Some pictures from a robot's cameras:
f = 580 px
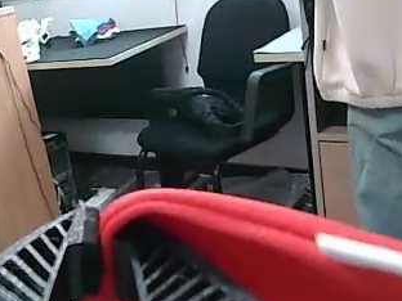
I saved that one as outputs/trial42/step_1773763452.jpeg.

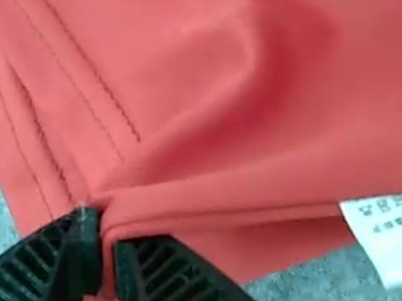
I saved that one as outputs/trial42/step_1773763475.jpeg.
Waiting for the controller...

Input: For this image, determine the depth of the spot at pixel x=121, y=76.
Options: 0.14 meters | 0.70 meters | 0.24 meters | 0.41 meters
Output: 0.14 meters
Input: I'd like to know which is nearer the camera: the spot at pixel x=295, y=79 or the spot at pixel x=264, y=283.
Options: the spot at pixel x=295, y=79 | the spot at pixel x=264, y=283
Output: the spot at pixel x=295, y=79
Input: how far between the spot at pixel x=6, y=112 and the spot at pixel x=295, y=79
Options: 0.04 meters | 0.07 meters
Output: 0.07 meters
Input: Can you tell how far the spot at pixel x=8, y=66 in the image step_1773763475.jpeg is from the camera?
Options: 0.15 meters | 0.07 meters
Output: 0.15 meters
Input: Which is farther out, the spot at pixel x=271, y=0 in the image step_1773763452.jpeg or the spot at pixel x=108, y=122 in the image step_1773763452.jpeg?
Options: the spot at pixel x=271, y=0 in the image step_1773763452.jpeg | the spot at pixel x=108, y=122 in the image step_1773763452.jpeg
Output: the spot at pixel x=108, y=122 in the image step_1773763452.jpeg
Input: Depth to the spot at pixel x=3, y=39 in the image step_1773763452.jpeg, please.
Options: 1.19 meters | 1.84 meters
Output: 1.84 meters
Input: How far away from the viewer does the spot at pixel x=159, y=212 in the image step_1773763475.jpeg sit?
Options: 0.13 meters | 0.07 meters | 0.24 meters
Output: 0.13 meters
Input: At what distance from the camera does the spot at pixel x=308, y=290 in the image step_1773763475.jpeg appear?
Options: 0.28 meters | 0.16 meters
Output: 0.16 meters
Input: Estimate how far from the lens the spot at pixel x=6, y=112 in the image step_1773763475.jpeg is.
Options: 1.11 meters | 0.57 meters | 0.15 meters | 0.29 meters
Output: 0.15 meters
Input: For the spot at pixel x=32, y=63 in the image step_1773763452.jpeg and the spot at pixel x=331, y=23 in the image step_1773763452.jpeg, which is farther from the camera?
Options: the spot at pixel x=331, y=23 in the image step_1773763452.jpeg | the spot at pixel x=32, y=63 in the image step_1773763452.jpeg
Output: the spot at pixel x=32, y=63 in the image step_1773763452.jpeg
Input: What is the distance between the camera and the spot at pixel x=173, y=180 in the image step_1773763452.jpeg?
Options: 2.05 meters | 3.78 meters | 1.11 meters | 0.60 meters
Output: 2.05 meters
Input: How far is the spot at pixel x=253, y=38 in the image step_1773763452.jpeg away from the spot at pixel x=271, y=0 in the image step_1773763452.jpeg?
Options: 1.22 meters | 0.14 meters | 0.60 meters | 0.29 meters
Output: 0.14 meters
